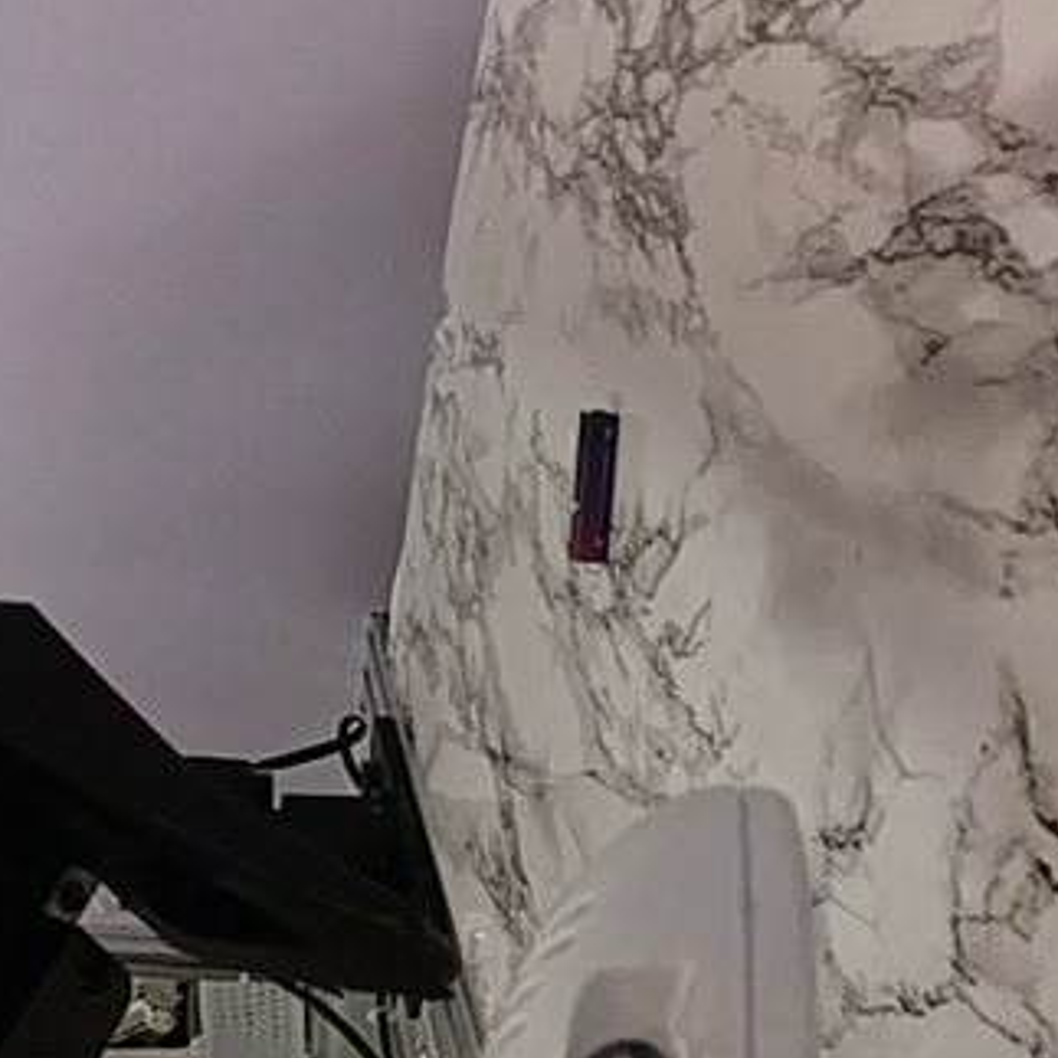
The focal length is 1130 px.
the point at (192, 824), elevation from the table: 11 cm
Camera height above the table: 11 cm
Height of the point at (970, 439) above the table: 0 cm
